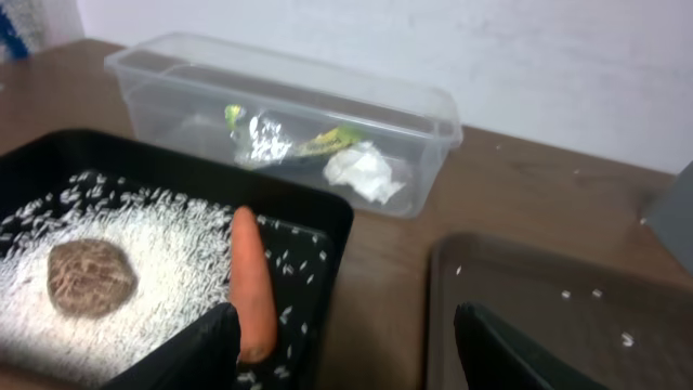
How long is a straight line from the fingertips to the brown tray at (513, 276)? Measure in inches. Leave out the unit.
10.8

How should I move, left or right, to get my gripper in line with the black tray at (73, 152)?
left

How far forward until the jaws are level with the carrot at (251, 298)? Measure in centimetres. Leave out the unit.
9.9

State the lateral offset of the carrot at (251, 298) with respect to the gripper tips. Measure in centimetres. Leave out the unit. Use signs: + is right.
-6.1

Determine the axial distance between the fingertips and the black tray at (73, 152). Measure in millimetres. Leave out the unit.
228

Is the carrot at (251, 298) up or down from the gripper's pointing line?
down

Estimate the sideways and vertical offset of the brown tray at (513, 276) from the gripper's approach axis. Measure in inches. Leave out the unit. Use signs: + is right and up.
[5.9, -5.3]

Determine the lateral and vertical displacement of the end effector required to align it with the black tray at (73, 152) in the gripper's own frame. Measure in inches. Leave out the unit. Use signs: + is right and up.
[-9.8, -1.2]

